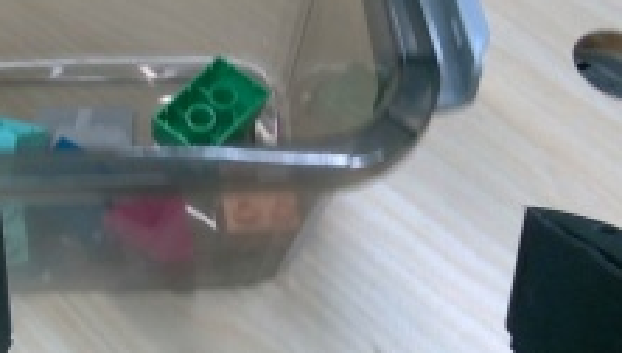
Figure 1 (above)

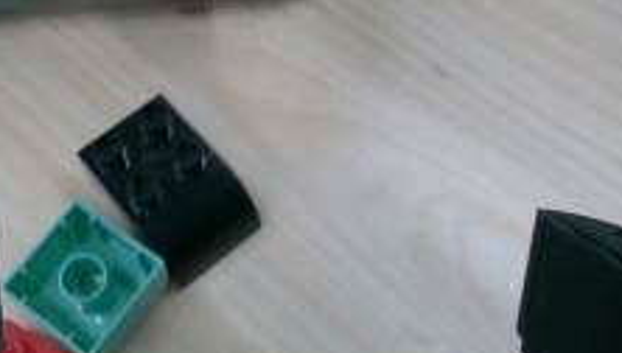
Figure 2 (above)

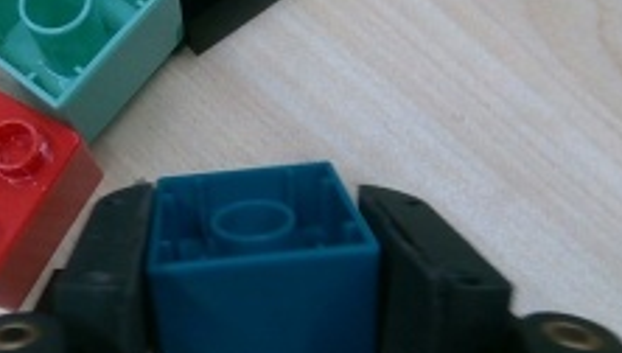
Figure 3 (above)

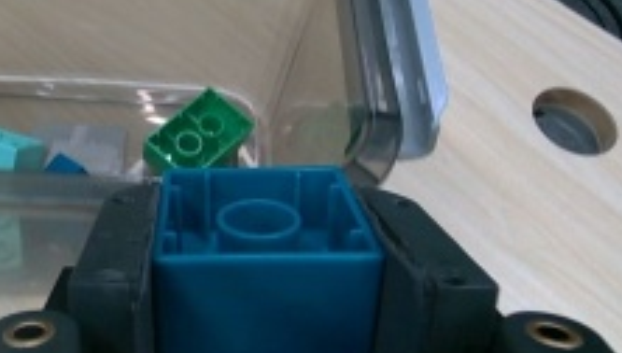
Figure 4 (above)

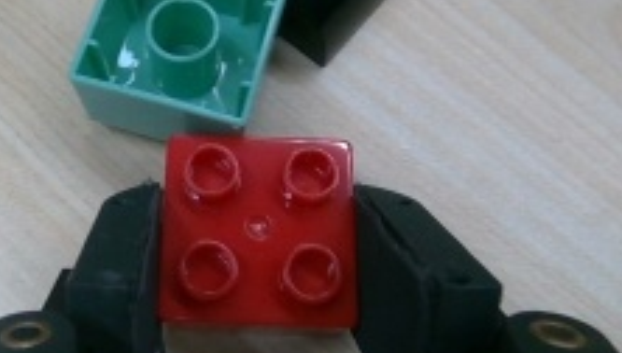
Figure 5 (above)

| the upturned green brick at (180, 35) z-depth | 11.7 centimetres |
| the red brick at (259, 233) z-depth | 9.0 centimetres |
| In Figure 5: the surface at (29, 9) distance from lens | 12.7 centimetres |
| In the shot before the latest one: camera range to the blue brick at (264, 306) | 8.7 centimetres |
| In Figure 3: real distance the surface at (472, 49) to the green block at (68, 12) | 8.2 centimetres |
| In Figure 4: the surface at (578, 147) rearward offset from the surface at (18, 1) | 10.9 centimetres |
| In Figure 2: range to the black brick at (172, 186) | 16.9 centimetres |
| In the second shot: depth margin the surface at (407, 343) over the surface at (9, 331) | 3.2 centimetres |
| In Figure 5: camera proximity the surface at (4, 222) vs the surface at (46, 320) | the surface at (46, 320) |
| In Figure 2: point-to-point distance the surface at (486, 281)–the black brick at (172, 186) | 9.6 centimetres |
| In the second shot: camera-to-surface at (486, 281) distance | 19.0 centimetres |
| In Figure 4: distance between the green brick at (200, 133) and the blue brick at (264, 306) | 22.8 centimetres |
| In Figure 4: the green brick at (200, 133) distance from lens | 30.6 centimetres |
